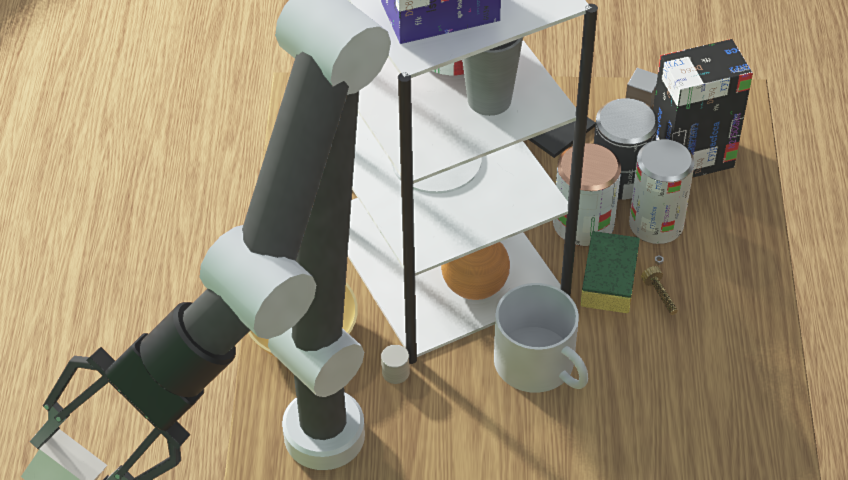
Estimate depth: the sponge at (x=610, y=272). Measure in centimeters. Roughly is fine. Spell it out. One hundred ninety-eight centimetres.
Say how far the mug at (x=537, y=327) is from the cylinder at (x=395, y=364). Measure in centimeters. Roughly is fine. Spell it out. Eighteen centimetres.
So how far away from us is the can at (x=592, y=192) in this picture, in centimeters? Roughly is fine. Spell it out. One hundred ninety-seven centimetres.
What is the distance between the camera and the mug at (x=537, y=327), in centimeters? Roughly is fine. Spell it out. One hundred ninety-seven centimetres.
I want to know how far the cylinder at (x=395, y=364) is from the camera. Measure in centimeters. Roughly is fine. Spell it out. One hundred ninety-one centimetres.
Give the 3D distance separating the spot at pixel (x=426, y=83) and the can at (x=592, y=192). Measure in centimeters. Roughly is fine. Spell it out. Twenty-eight centimetres.
